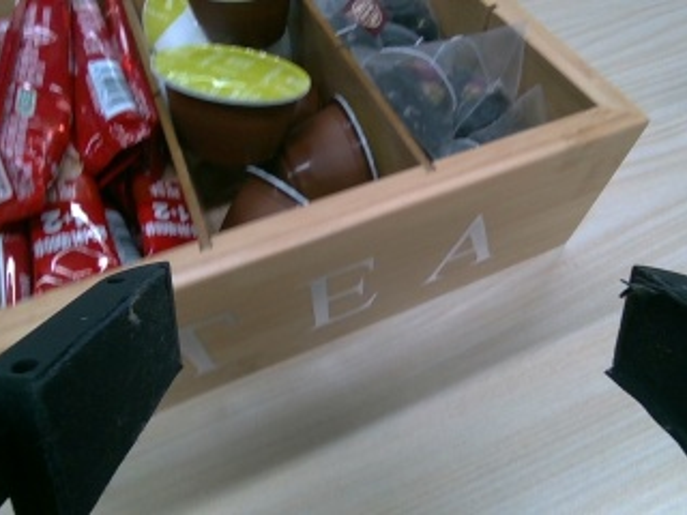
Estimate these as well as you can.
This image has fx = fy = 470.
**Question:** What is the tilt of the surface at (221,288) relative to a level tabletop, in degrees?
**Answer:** 87 degrees.

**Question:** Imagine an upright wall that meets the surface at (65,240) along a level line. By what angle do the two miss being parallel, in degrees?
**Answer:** 80 degrees.

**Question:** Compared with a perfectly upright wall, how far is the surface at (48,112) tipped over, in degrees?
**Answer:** 55 degrees.

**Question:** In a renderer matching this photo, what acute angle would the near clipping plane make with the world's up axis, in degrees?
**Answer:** 57 degrees.

